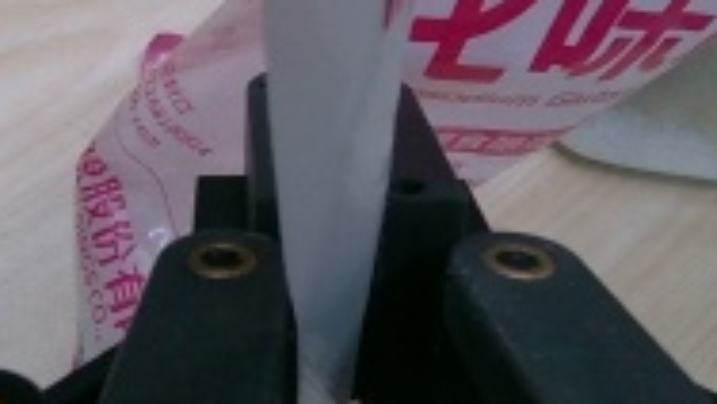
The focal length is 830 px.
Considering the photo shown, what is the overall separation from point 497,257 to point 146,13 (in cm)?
17.6

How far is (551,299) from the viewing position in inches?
2.89

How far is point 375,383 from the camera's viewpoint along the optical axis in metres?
0.09

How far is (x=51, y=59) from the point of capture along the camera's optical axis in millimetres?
213

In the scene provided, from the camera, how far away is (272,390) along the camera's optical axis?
6.2cm

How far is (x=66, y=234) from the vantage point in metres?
0.19

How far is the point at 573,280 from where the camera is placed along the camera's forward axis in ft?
0.25

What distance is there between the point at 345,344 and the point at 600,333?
25 millimetres

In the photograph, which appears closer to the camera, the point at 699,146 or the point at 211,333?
the point at 211,333

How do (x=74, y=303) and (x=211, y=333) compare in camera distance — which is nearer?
(x=211, y=333)

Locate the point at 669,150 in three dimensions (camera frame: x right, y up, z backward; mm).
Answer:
(84, 15, -236)

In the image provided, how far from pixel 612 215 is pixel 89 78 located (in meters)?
0.14

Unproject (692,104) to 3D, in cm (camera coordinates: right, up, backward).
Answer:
(9.3, 2.8, -24.3)

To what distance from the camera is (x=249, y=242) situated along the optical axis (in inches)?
3.19

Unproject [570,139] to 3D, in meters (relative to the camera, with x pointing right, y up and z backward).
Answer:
(0.056, 0.017, -0.231)

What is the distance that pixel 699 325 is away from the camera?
22.0cm

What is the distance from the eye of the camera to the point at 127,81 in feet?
0.71

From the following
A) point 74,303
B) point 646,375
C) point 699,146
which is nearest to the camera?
point 646,375

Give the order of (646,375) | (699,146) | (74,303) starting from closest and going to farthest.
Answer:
(646,375), (74,303), (699,146)

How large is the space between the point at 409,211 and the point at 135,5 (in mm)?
173

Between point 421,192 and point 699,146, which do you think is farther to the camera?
point 699,146

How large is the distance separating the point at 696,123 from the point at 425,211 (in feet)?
0.60

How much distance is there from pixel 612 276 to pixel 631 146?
3.7 centimetres
